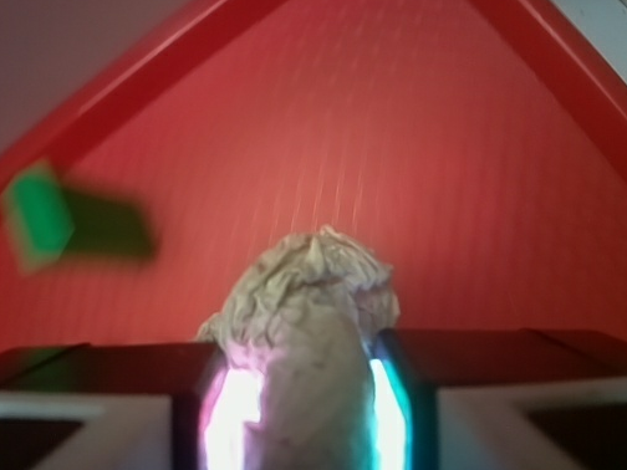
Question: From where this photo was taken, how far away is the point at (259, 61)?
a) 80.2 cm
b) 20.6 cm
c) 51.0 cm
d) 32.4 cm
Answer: b

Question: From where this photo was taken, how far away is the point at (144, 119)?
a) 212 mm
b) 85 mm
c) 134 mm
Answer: a

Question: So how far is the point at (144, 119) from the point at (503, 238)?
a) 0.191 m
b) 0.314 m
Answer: a

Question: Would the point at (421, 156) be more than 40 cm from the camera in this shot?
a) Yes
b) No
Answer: b

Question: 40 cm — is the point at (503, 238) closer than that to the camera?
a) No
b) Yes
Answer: b

